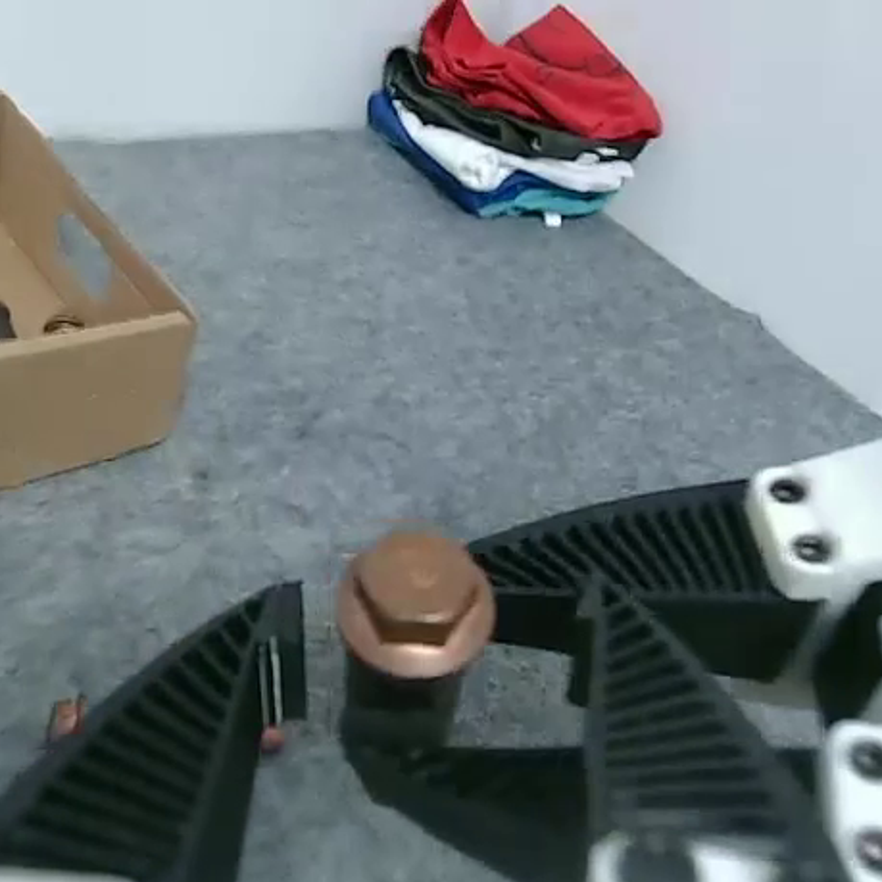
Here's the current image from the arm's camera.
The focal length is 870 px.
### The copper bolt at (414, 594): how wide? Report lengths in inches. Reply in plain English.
Width-wise, the copper bolt at (414, 594) comes in at 0.8 inches.

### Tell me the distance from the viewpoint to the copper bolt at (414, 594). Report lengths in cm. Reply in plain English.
The camera is separated from the copper bolt at (414, 594) by 11.2 centimeters.

